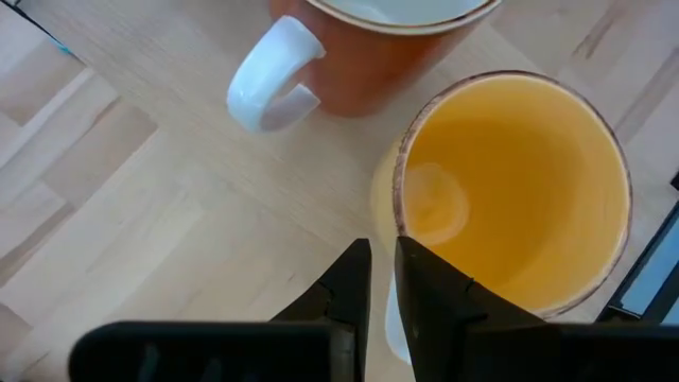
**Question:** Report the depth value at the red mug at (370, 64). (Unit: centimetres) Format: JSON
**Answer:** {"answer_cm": 12.2}

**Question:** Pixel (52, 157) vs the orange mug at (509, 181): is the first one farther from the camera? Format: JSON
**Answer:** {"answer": true}

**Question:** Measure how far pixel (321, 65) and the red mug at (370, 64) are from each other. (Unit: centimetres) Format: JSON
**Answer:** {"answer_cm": 2.2}

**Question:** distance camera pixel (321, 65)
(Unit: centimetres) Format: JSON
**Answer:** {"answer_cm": 13.4}

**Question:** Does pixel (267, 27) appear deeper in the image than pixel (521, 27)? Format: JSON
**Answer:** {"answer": false}

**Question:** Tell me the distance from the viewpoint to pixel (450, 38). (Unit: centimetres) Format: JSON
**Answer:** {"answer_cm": 10.9}

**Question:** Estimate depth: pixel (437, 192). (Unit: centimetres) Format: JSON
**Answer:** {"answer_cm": 20.9}

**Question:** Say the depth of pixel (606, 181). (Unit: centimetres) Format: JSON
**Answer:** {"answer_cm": 12.8}

